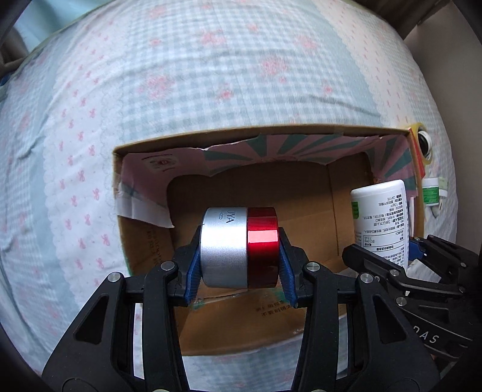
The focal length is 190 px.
Question: Is the shiny red-and-silver cylindrical jar too wide to fit between gripper fingers opened all the way to 8 cm? Return a boolean.
Answer: False

Question: Left or right: which way does the shiny red-and-silver cylindrical jar travel to reach the white bottle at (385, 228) in this shot?
Answer: right

Question: The white bottle is the target. Which way does the cardboard box at (308, 195) have to move in the image to reach it, right or left?
Answer: right

Question: Depth from the camera, the cardboard box at (308, 195) as reference: is the white bottle closer or farther?
Answer: closer

Question: With the camera as the reference point, is the shiny red-and-silver cylindrical jar farther or closer than the cardboard box at (308, 195)?
Answer: closer

